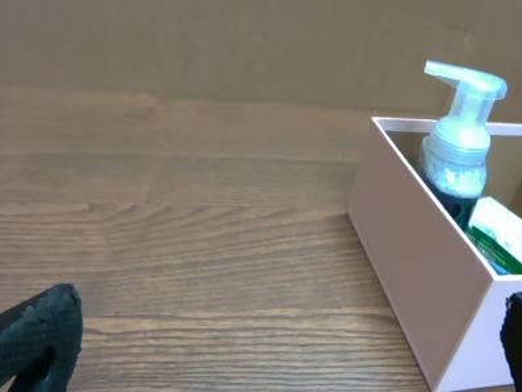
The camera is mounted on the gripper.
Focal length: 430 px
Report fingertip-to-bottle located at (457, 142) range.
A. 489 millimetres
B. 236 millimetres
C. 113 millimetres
B
